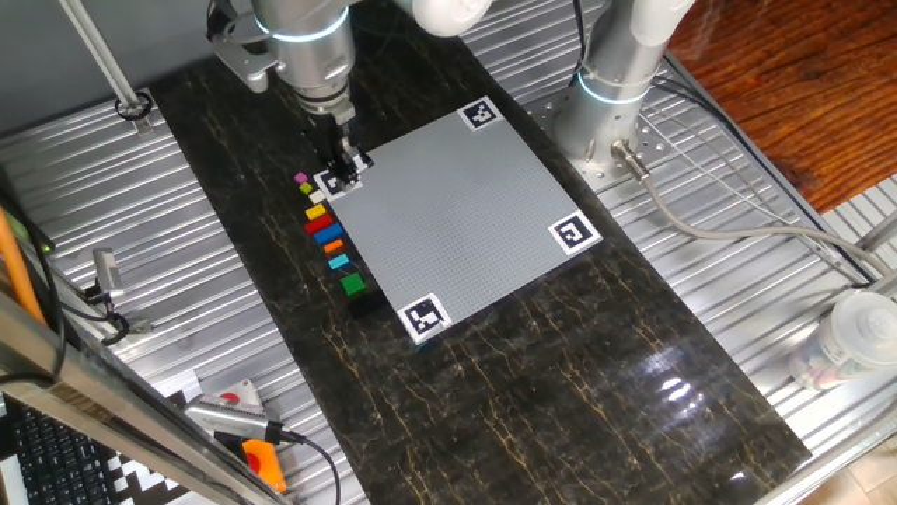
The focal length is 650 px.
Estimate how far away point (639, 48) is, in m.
0.97
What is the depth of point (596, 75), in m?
1.05
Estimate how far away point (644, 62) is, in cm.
100.3
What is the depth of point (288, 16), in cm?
65.7
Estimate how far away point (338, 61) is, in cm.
73.1
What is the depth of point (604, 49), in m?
1.00
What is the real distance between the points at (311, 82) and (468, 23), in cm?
19.8
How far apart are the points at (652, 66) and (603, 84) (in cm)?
8.0
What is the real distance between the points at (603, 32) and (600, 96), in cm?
11.7
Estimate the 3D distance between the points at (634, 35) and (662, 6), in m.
0.07
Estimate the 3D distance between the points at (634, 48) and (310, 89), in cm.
50.8
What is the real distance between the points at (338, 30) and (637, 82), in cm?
54.2
